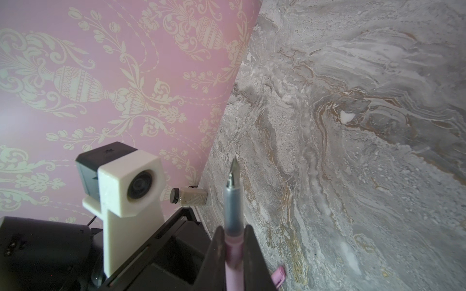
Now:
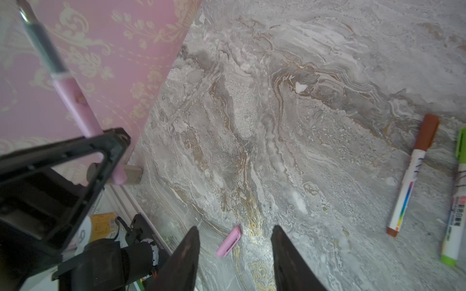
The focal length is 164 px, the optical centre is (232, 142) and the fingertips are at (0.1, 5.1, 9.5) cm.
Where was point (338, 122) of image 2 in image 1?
[400, 161]
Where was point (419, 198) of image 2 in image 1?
out of view
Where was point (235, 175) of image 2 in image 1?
[278, 211]
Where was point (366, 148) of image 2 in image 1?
[449, 201]
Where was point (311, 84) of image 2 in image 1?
[360, 113]
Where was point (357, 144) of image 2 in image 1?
[433, 193]
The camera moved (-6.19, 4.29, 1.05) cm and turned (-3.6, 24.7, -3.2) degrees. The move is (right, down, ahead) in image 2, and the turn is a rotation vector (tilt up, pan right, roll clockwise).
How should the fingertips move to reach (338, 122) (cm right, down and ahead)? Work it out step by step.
Same point in image 1: (400, 161)
Lens distortion: small
With the camera's turn undone = (400, 161) rotated by (3.6, -24.7, 3.2) degrees = (294, 152)
Parallax in x = 294 - 338 = -44 px
Pixels from centre = 294 - 232 = 62 px
Depth = (focal length * move right - pixels from centre * move ahead) / parallax = (164 * (-6.19) - 62 * 1.05) / (-44) = (-1015.16 - 65.1) / (-44) = -1080.26 / (-44) = 24.6 cm
Right of the camera ~ 15.9 cm
Down from the camera ~ -2.8 cm
Offset = (right, down, depth) - fingertips = (15.9, -2.8, 24.6) - (0.1, 5.1, 9.5) = (15.8, -7.9, 15.1) cm
Between the fingers? no
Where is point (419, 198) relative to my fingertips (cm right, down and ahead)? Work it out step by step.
Same point in image 1: out of view, so can't triangulate
Estimated depth ~ 19.1 cm
Right of the camera ~ 21.9 cm
Down from the camera ~ 6.2 cm
Offset = (right, down, depth) - fingertips = (21.9, 6.2, 19.1) - (0.1, 5.1, 9.5) = (21.8, 1.1, 9.6) cm
Between the fingers? no
